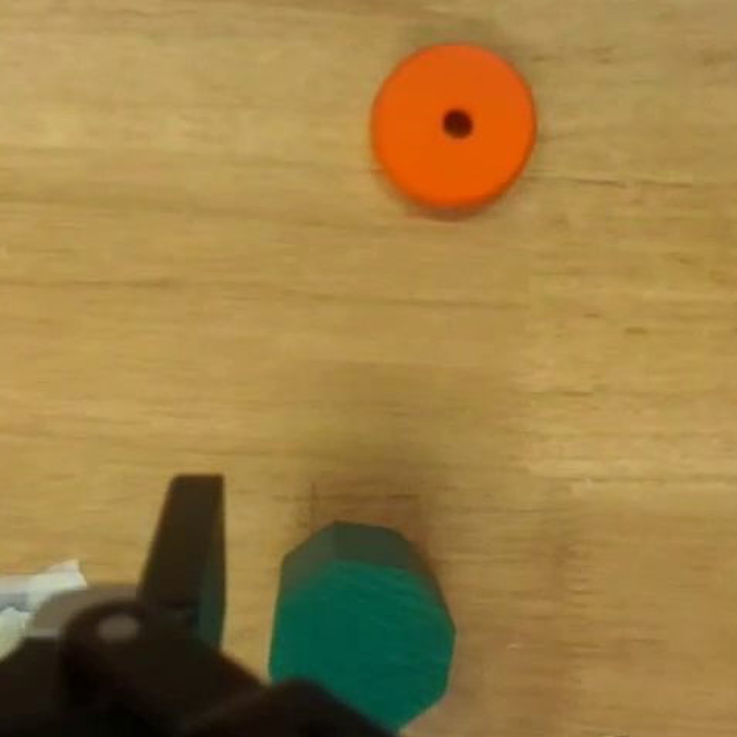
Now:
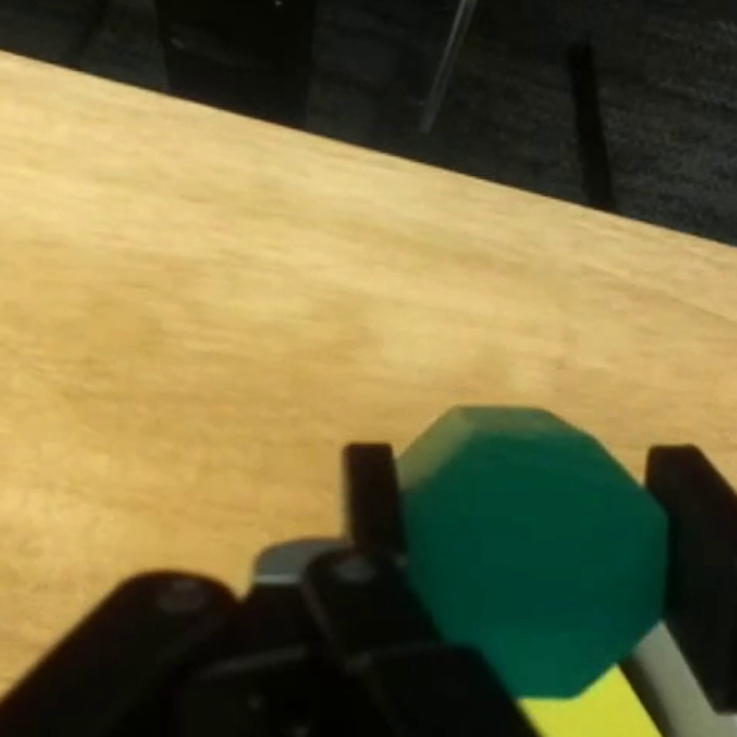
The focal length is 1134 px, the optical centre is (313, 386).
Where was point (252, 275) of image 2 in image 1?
out of view
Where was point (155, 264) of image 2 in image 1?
out of view
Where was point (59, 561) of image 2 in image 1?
out of view
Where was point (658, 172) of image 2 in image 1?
out of view
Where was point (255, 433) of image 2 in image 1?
out of view
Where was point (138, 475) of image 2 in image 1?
out of view
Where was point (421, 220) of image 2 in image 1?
out of view
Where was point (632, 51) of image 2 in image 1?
out of view
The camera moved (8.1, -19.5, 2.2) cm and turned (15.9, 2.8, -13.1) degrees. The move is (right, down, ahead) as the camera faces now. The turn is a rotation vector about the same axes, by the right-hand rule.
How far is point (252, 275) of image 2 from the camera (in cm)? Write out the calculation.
Same point in image 1: out of view, so can't triangulate
Depth ≈ 29.3 cm
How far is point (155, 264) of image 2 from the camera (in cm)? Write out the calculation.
Same point in image 1: out of view, so can't triangulate
Depth ≈ 29.3 cm
